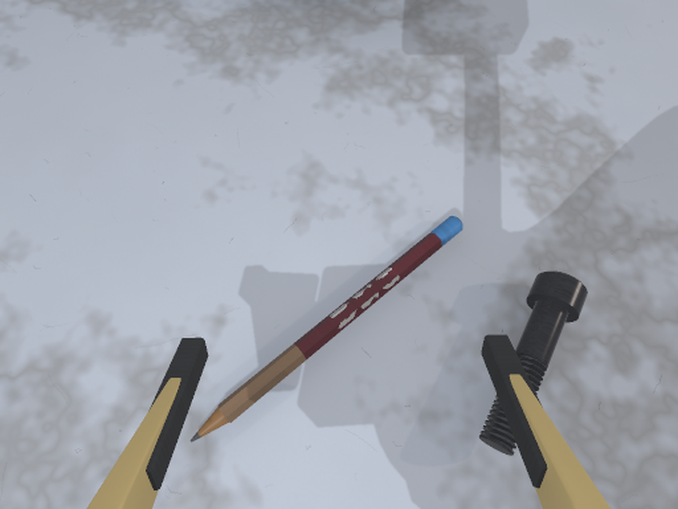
Operator: What's the distance from my viewpoint to the pencil @ [329, 328] (m)?
Robot: 0.157 meters.
Operator: Identify whichever of the bolt @ [538, 342] and pixel [335, 105] lies farther from the camera.
Robot: Pixel [335, 105].
Operator: Depth order question: does pixel [478, 277] come after pixel [551, 149] going away from the camera?
Robot: No.
Operator: Camera distance of pixel [150, 289] (m)?
Robot: 0.168 meters.
Operator: Depth to pixel [636, 123], please. (in m)
Robot: 0.209 meters.
Operator: Now find how far the bolt @ [538, 342] is from the pencil @ [329, 328]. (in m)
Robot: 0.074 meters.
